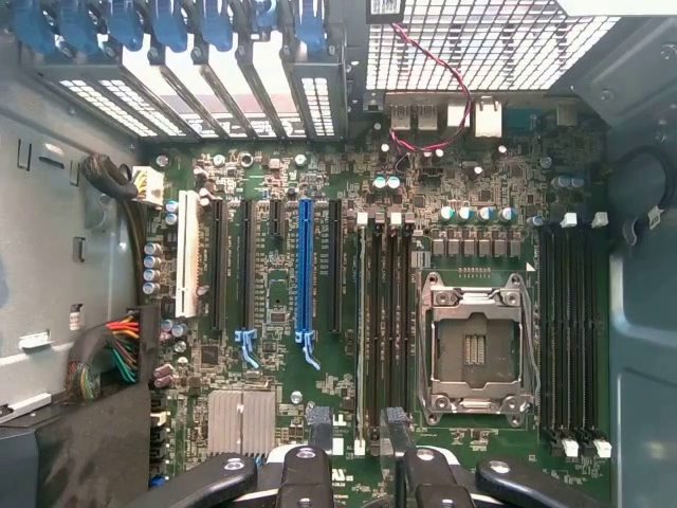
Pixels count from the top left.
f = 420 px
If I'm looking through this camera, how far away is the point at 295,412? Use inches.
approximately 11.3 in
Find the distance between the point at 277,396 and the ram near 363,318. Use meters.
approximately 0.080 m
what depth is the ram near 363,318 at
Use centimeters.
approximately 28.3 cm
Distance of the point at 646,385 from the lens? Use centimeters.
approximately 24.6 cm
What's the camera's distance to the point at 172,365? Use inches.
approximately 11.4 in
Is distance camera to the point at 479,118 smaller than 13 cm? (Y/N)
N
